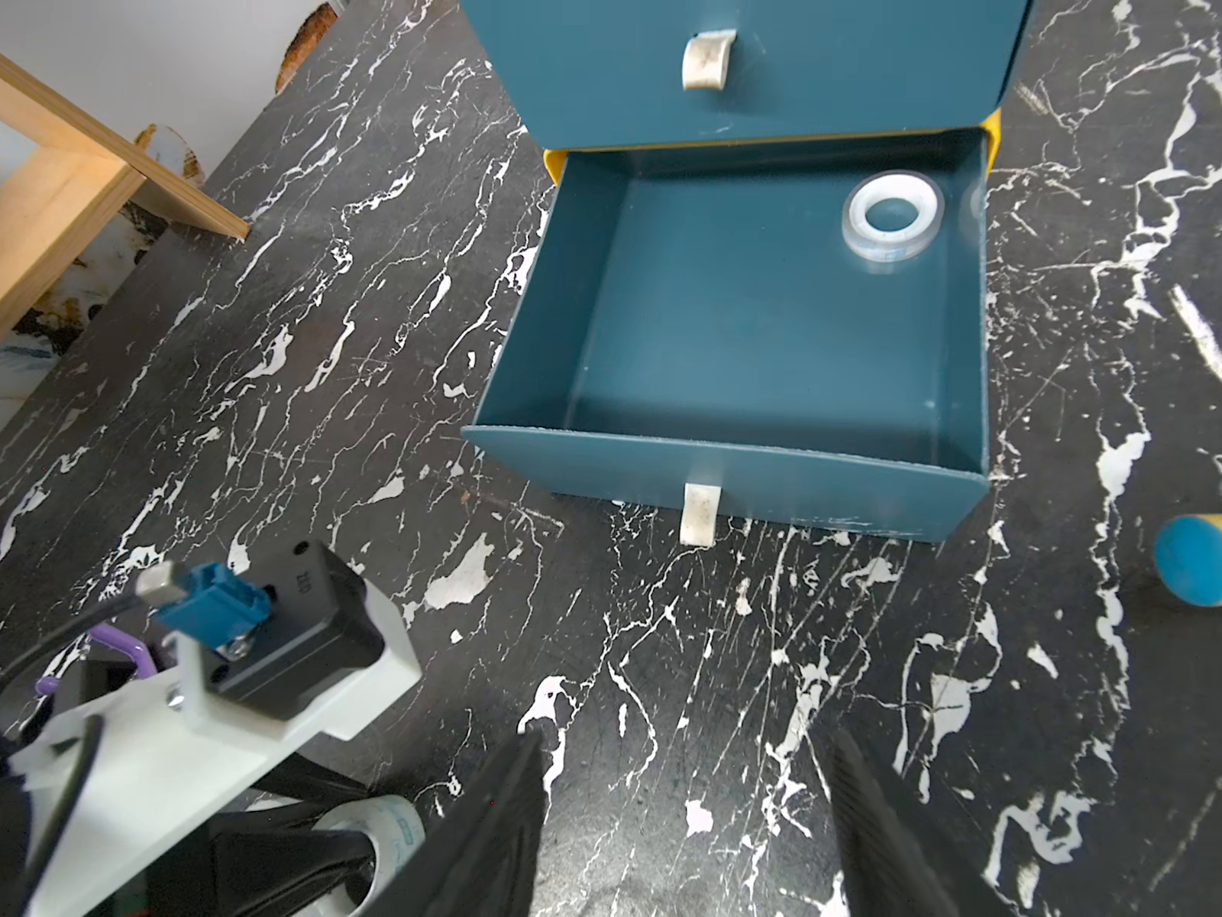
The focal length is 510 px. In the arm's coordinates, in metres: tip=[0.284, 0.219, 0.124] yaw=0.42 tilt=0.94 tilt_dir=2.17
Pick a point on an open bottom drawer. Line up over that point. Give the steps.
Open bottom drawer: pixel (770, 476)
Spot straight below the gripper: (763, 745)
Gap right in the image ≈ 0.013 m
Gap up in the image ≈ 0.078 m
Image right, in the arm's axes = (cos(yaw), sin(yaw)) = (cos(0.42), sin(0.42)) = (0.913, 0.408)
Image up, in the arm's axes = (-sin(yaw), cos(yaw)) = (-0.408, 0.913)
Move = gap right × image right + gap up × image up = 0.013 × (0.913, 0.408) + 0.078 × (-0.408, 0.913) = (-0.020, 0.077) m
New position = tip + move = (0.284, 0.219) + (-0.020, 0.077) = (0.264, 0.296) m
Length of the move = √((-0.020)² + 0.077²) = 0.080 m
Lined up before the move (within 0.02 m)? 0.080 ≥ 0.02, so no
